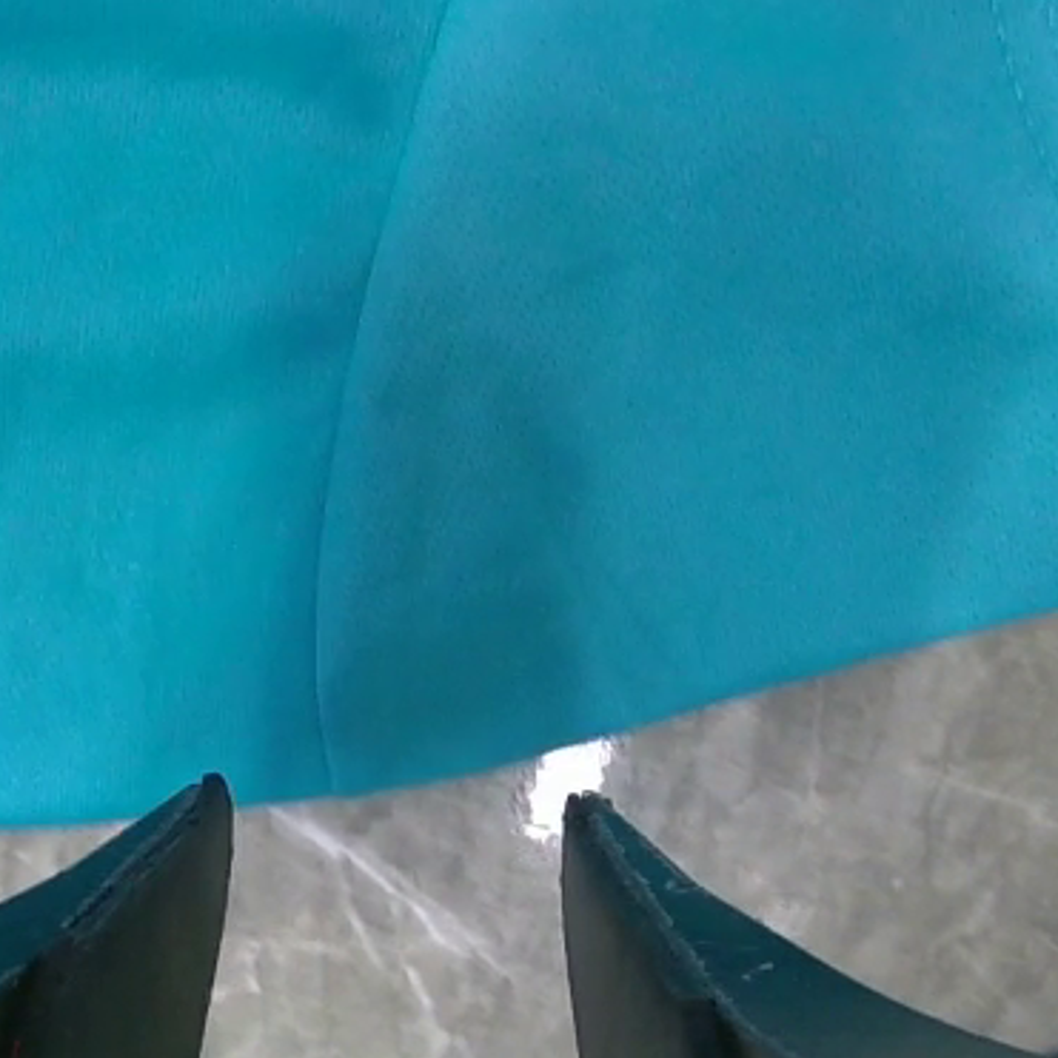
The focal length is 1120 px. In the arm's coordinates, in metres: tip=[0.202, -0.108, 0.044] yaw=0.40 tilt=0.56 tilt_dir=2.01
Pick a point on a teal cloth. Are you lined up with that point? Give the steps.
Teal cloth: at (300, 392)
Spot straight below the gripper: (410, 721)
Error right in the picture ~ -0.016 m
Error up in the picture ~ 0.052 m
Picture right, in the arm's axes = (cos(yaw), sin(yaw)) = (cos(0.40), sin(0.40)) = (0.921, 0.389)
Picture up, in the arm's axes = (-sin(yaw), cos(yaw)) = (-0.389, 0.921)
Move = error right * picture right + error up * picture up = -0.016 * (0.921, 0.389) + 0.052 * (-0.389, 0.921) = (-0.035, 0.042) m
Target = tip + move = (0.202, -0.108) + (-0.035, 0.042) = (0.167, -0.066) m
Distance to move = sqrt((-0.035)**2 + 0.042**2) = 0.055 m
Lined up (within 0.02 m)? 0.055 >= 0.02, so no
